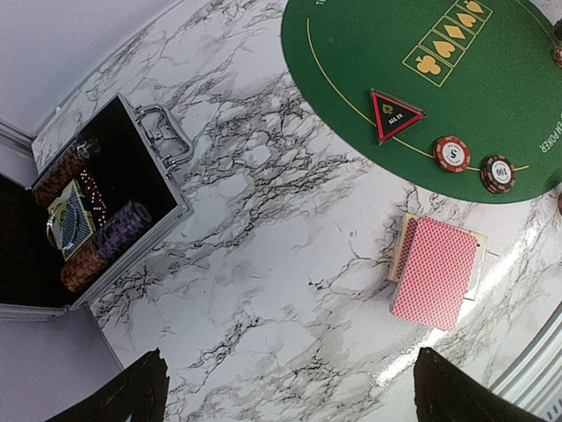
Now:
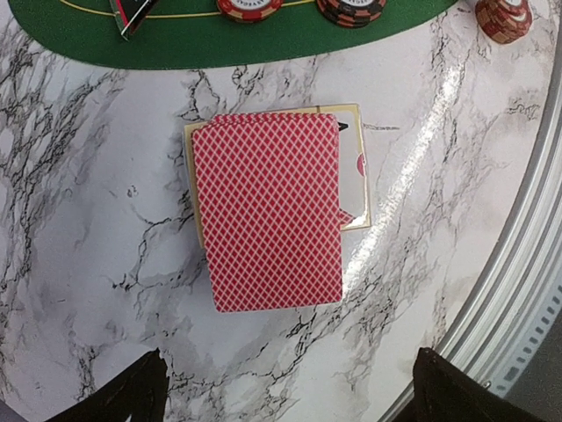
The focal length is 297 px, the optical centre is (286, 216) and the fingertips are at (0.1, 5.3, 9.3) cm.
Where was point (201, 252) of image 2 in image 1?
[380, 284]
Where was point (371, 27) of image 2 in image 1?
[503, 196]
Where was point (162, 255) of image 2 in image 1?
[355, 277]
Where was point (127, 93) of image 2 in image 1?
[370, 176]
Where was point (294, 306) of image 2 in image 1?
[429, 326]
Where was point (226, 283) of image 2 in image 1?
[404, 300]
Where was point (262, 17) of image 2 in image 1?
[455, 171]
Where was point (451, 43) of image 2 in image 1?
[539, 215]
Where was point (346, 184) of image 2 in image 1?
[472, 274]
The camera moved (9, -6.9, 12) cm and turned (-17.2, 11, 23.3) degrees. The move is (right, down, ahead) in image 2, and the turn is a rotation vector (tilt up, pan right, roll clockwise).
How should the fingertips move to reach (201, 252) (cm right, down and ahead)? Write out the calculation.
In image 1: (380, 284)
Lens distortion: too large to triangulate
Estimated depth ≈ 16.9 cm
Right of the camera ≈ -5.0 cm
Down from the camera ≈ 2.1 cm
From the fingertips = (right, down, depth) - fingertips = (-5.0, 2.1, 16.9) - (0.1, 5.3, 9.3) = (-5.1, -3.2, 7.6) cm
Is that point where the fingertips would close? no
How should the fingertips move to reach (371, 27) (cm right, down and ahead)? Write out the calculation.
In image 1: (503, 196)
Lens distortion: too large to triangulate
Estimated depth ≈ 15.3 cm
Right of the camera ≈ 5.3 cm
Down from the camera ≈ -11.7 cm
From the fingertips = (right, down, depth) - fingertips = (5.3, -11.7, 15.3) - (0.1, 5.3, 9.3) = (5.2, -17.0, 6.0) cm
Is that point where the fingertips would close? no
